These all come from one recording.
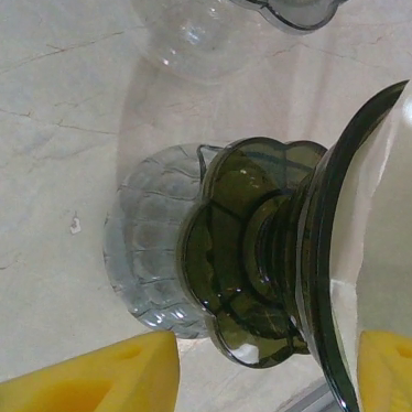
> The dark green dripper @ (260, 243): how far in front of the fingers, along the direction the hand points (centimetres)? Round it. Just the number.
7
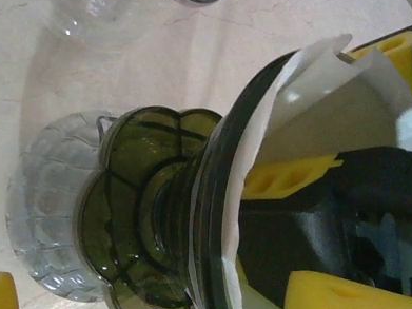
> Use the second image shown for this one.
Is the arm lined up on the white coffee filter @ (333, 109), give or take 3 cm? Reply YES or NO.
NO
